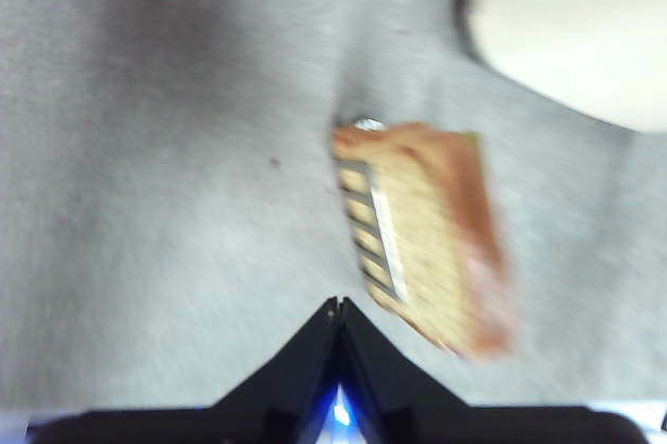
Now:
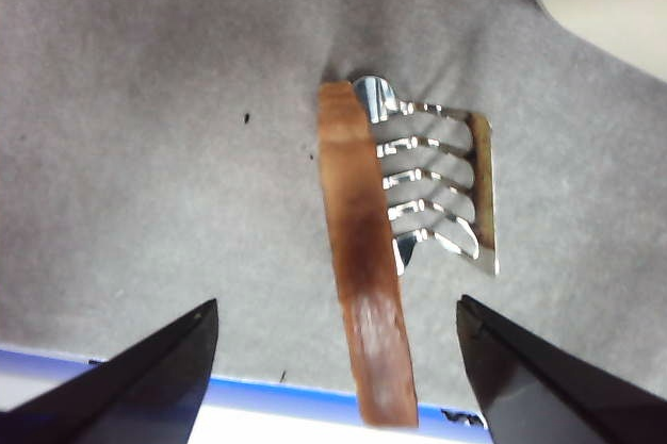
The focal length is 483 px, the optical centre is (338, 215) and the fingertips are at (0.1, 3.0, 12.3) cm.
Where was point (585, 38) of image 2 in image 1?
[515, 80]
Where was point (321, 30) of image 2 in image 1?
[326, 86]
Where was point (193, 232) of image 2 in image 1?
[235, 273]
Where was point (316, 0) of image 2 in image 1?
[322, 64]
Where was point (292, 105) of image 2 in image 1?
[309, 150]
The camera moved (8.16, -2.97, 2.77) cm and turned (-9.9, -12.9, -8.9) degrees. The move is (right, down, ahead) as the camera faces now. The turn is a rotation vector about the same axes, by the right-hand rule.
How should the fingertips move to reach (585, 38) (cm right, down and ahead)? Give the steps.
Same point in image 1: (515, 80)
Lens distortion: small
Without the rotation = (515, 80) rotated by (9.9, 12.9, 8.9) degrees = (701, 5)
Shift in x = 701 - 585 = 116 px
Pixels from centre = 701 - 338 = 363 px
Depth = (focal length * move right - pixels from centre * move ahead) / shift = (483 * 8.16 - 363 * 2.77) / 116 = (3941.28 - 1005.51) / 116 = 2935.77 / 116 = 25.3 cm
Right of the camera ≈ 12.8 cm
Down from the camera ≈ -9.2 cm
From the fingertips = (right, down, depth) - fingertips = (12.8, -9.2, 25.3) - (0.1, 3.0, 12.3) = (12.7, -12.2, 13.0) cm
Between the fingers? no
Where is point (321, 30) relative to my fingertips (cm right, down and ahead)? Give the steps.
Same point in image 1: (326, 86)
Lens distortion: small
Without the rotation = (326, 86) rotated by (9.9, 12.9, 8.9) degrees = (468, -5)
Shift in x = 468 - 321 = 147 px
Pixels from centre = 468 - 338 = 130 px
Depth = (focal length * move right - pixels from centre * move ahead) / shift = (483 * 8.16 - 130 * 2.77) / 147 = (3941.28 - 360.1) / 147 = 3581.18 / 147 = 24.4 cm
Right of the camera = (x - centre x) * depth / focal length = (321 - 338) * 24.4 / 483 = -0.9 cm
Down from the camera = (y - centre y) * depth / focal length = (30 - 215) * 24.4 / 483 = -9.3 cm
From the fingertips = (right, down, depth) - fingertips = (-0.9, -9.3, 24.4) - (0.1, 3.0, 12.3) = (-1.0, -12.3, 12.1) cm
Between the fingers? no
